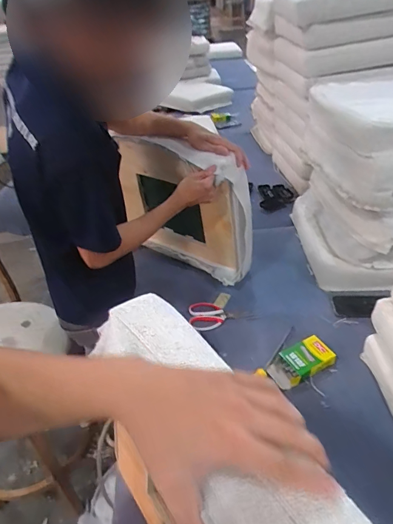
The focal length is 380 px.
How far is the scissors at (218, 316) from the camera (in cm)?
108.2
